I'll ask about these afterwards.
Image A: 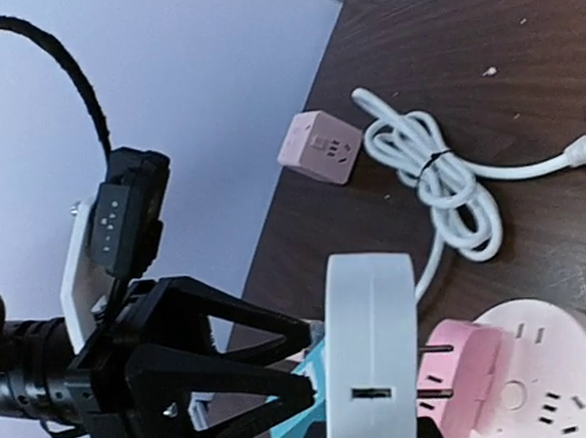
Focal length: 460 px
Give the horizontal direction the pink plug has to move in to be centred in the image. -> left
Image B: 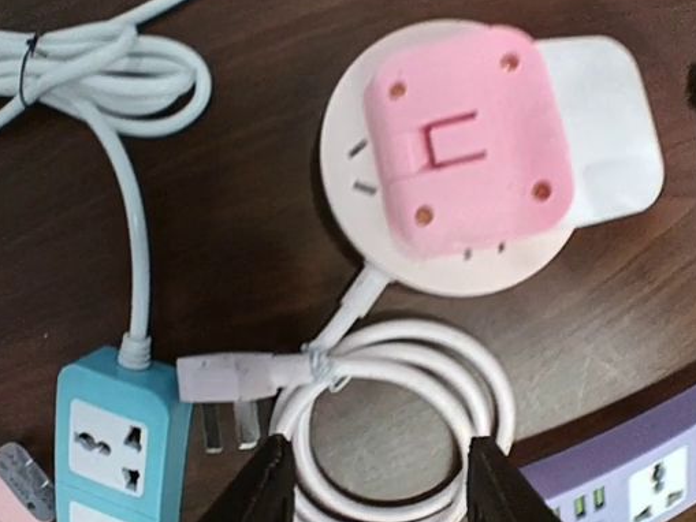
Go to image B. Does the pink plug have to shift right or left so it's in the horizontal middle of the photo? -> right
